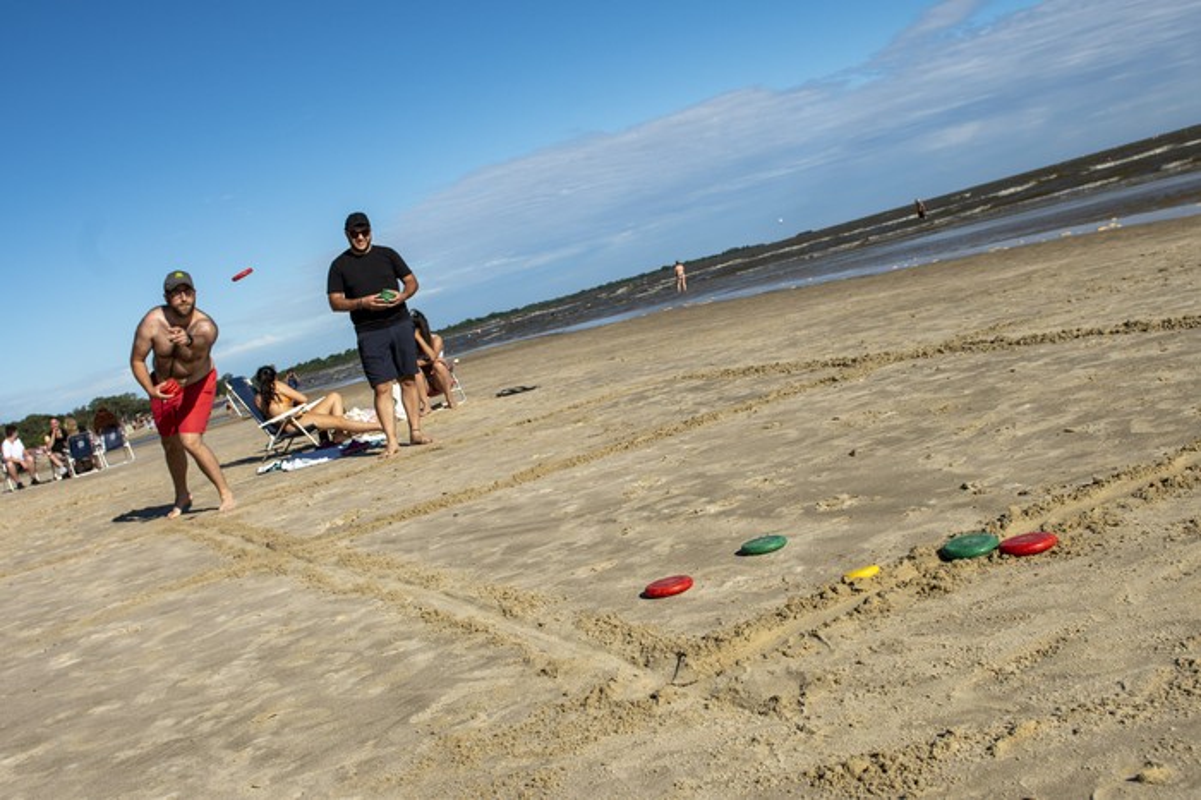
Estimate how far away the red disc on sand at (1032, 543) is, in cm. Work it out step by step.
Edge pixels: (999, 549), (1058, 539)
True size ≈ 20.7 cm
Size in the image = sqrt((1058 - 999)^2 + (549 - 539)^2) = 60 px
Focal length ≈ 1130 px
Distance from the camera = focal length * true size / size in the image = 1130 * 20.7 / 60 = 389.9 cm
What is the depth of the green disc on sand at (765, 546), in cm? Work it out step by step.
Edge pixels: (736, 551), (788, 540)
True size ≈ 21.0 cm
Size in the image = sqrt((788 - 736)^2 + (551 - 540)^2) = 53 px
Distance from the camera = focal length * true size / size in the image = 1130 * 21.0 / 53 = 447.7 cm
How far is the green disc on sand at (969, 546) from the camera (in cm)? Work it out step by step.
Edge pixels: (937, 551), (1000, 542)
True size ≈ 22.1 cm
Size in the image = sqrt((1000 - 937)^2 + (551 - 542)^2) = 64 px
Distance from the camera = focal length * true size / size in the image = 1130 * 22.1 / 64 = 390.2 cm
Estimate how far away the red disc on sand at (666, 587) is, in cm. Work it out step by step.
Edge pixels: (640, 594), (693, 581)
True size ≈ 20.6 cm
Size in the image = sqrt((693 - 640)^2 + (594 - 581)^2) = 55 px
Distance from the camera = focal length * true size / size in the image = 1130 * 20.6 / 55 = 423.2 cm
